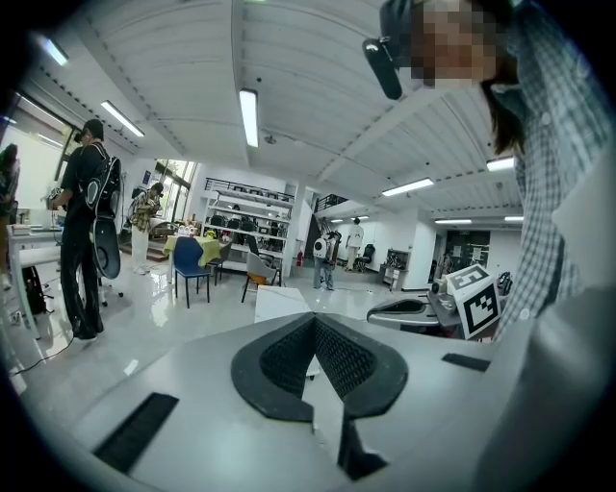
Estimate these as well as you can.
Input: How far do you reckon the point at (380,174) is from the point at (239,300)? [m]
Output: Approx. 3.78 metres.
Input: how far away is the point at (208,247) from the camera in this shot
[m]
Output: Approx. 2.11 metres.
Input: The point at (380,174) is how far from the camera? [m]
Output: Approx. 2.98 metres.
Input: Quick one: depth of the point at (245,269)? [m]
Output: Approx. 3.18 metres.
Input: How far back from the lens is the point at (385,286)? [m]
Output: Approx. 4.56 metres.
